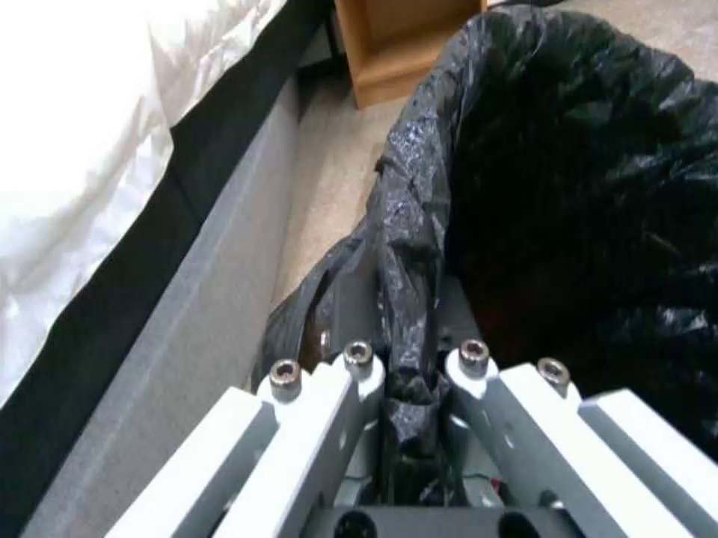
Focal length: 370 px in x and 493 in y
- distance from camera to the spot at pixel (126, 466): 15 in
- the spot at pixel (322, 134) camera distance: 43 in
- the spot at pixel (206, 252) depth from viewpoint: 22 in
- the spot at pixel (370, 61) camera distance: 46 in
- depth to the spot at pixel (603, 134): 7 in
- the spot at pixel (218, 270) observed depth: 22 in
- spatial distance the spot at pixel (206, 252) to the spot at pixel (603, 134): 20 in
- Euclidean the spot at pixel (218, 270)–the spot at pixel (370, 61): 33 in
